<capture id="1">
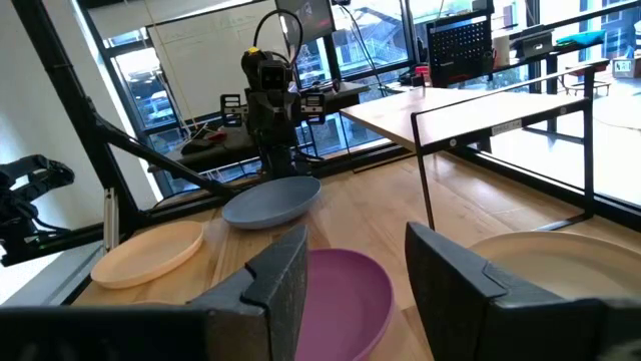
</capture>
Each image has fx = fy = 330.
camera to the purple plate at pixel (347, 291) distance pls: 366 mm
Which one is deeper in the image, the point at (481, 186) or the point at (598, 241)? The point at (481, 186)
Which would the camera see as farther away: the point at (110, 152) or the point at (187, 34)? The point at (187, 34)
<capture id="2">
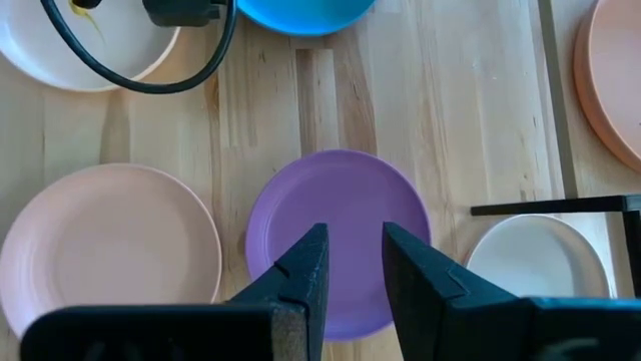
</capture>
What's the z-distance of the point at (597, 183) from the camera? 247 mm
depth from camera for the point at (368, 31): 394 mm
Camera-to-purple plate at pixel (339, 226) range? 362 mm
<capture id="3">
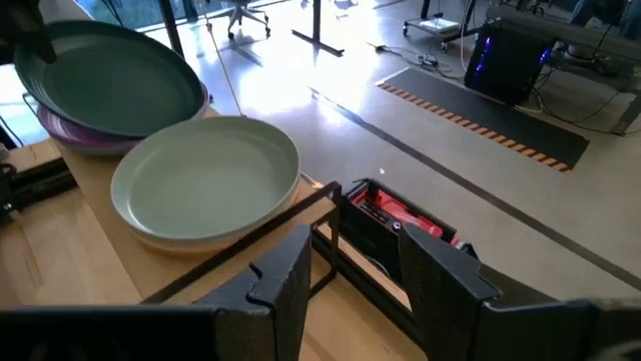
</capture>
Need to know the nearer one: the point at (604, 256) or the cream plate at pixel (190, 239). The cream plate at pixel (190, 239)
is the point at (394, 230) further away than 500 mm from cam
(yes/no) Yes
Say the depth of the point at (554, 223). 1684 mm
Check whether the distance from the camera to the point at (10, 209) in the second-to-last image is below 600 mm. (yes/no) Yes
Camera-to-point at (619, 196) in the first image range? 396 mm
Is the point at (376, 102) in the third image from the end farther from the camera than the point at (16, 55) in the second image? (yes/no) Yes
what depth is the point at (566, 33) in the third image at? 2337 mm
